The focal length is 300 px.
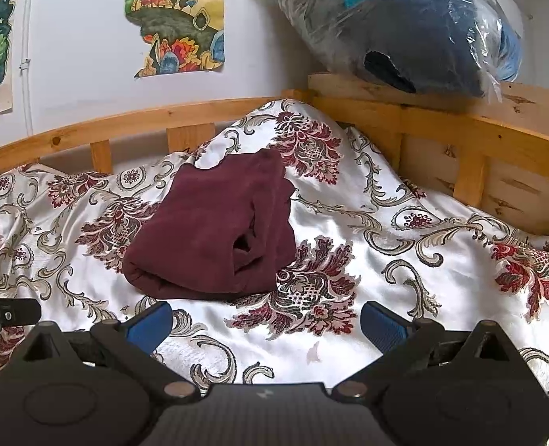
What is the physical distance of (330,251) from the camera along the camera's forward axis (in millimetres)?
352

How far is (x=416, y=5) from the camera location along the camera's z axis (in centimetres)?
30.4

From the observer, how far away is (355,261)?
1.072 ft

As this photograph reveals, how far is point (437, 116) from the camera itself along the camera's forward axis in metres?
0.406

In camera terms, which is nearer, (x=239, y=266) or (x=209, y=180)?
(x=239, y=266)

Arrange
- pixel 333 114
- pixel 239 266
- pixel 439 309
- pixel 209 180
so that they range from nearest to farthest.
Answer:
pixel 439 309 < pixel 239 266 < pixel 209 180 < pixel 333 114

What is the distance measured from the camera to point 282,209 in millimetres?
400

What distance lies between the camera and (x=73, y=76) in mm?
534

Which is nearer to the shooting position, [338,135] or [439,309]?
[439,309]

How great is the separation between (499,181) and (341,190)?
0.273 m

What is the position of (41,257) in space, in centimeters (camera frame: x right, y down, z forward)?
(-38.0, 5.2, 37.0)

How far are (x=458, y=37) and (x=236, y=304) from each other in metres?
0.431

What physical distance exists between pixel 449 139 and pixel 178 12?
0.680m

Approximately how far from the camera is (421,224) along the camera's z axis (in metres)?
0.354

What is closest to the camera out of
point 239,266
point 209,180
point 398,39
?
point 239,266

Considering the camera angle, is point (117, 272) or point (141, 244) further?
point (117, 272)

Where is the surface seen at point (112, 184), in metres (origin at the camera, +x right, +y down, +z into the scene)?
(-0.334, -0.082, 0.544)

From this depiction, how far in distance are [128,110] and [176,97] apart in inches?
4.98

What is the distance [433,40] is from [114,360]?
0.447 metres

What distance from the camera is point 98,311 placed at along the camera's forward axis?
0.310 meters

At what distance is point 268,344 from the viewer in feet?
0.870

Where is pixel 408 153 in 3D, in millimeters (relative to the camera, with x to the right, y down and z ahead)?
(253, -134, 510)

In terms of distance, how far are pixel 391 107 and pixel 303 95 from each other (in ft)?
0.956
